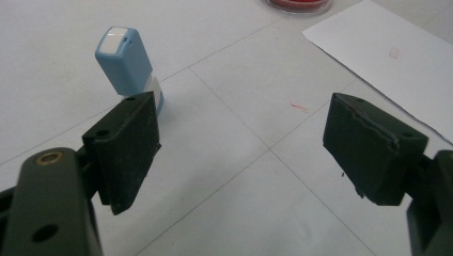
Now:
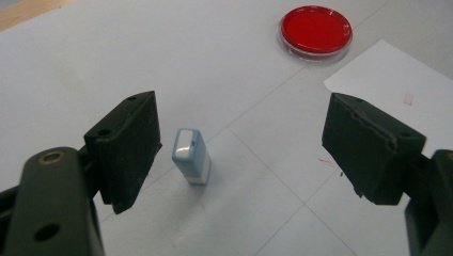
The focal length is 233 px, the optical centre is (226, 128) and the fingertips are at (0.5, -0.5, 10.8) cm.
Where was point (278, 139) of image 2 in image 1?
[246, 82]
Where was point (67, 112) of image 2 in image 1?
out of view
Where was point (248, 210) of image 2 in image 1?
[201, 153]
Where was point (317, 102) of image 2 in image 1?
[294, 51]
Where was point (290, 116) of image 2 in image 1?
[262, 61]
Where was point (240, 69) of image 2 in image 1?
[212, 15]
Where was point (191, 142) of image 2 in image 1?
[122, 39]
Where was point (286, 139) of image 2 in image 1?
[256, 82]
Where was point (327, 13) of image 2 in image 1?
out of view
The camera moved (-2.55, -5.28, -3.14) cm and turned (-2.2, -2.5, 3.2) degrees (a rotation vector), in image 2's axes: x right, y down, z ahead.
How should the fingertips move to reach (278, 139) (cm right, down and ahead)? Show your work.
In image 1: (246, 82)
Lens distortion: small
Corrected for the turn = (246, 82) rotated by (2.2, 2.5, -3.2) degrees = (254, 71)
Shift in y = 71 − 139 = -68 px
Pixels from centre = 71 − 128 = -57 px
Depth = (focal length × move down − pixels from centre × move ahead) ÷ shift = (233 × (-5.28) − (-57) × (-3.14)) ÷ (-68) = (-1230.24 − 178.98) ÷ (-68) = -1409.22 ÷ (-68) = 20.7 cm
Right of the camera = (x − centre x) × depth ÷ focal length = (278 − 226) × 20.7 ÷ 233 = 4.6 cm
Down from the camera = (y − centre y) × depth ÷ focal length = (139 − 128) × 20.7 ÷ 233 = 1.0 cm
From the fingertips = (right, down, depth) − fingertips = (4.6, 1.0, 20.7) − (0.5, -0.5, 10.8) = (4.1, 1.5, 9.9) cm
Between the fingers? no
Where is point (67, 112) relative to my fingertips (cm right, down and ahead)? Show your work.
In image 1: out of view, so can't triangulate
Depth ≈ 22.9 cm
Right of the camera ≈ -15.8 cm
Down from the camera ≈ -1.6 cm
From the fingertips = (right, down, depth) − fingertips = (-15.8, -1.6, 22.9) − (0.5, -0.5, 10.8) = (-16.3, -1.1, 12.1) cm
Between the fingers? no
